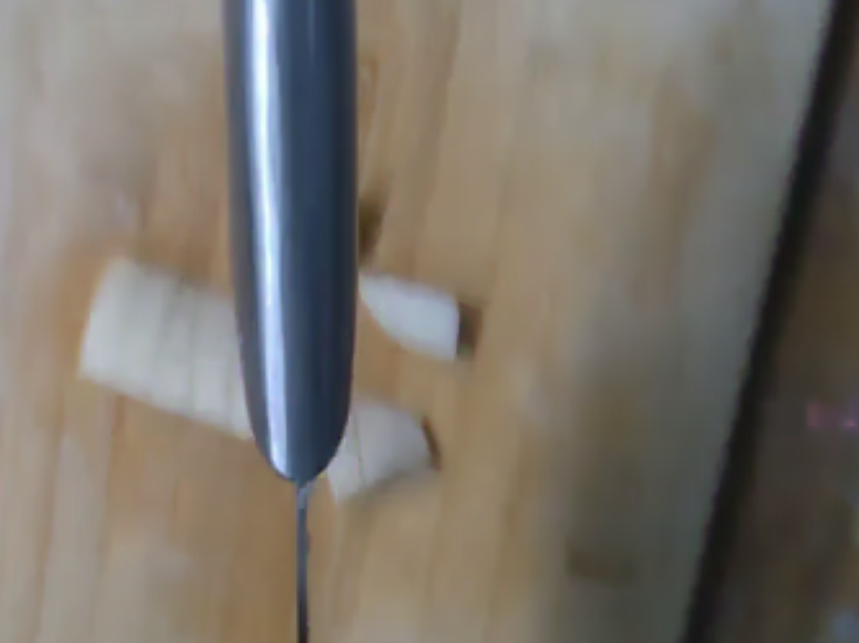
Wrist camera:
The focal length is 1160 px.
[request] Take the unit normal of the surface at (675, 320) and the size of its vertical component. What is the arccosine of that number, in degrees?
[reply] 1
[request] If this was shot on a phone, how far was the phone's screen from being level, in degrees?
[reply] 8
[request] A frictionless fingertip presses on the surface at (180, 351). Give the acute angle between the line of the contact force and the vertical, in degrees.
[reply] 20
